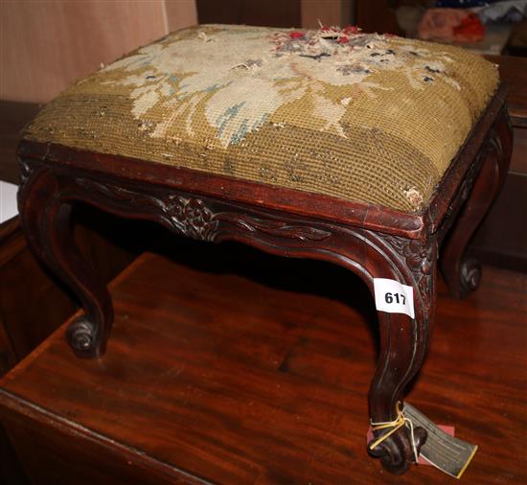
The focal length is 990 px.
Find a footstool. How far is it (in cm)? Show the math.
Location: (283, 171)
Opposite edges: (26, 136), (493, 197)
Span in the image = √((493 − 26)² + (197 − 136)²) = 471 px
Real span ≈ 43.1 cm
Distance = focal length × real span / span in the image = 990 × 43.1 / 471 = 90.6 cm
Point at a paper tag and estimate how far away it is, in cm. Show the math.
Location: (442, 446)
Opposite edges: (404, 403), (466, 469)
Span in the image = √((466 − 404)² + (469 − 403)²) = 91 px
Real span ≈ 8.9 cm
Distance = focal length × real span / span in the image = 990 × 8.9 / 91 = 96.8 cm
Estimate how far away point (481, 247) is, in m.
1.282
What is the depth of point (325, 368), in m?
1.115
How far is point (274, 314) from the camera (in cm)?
121.0
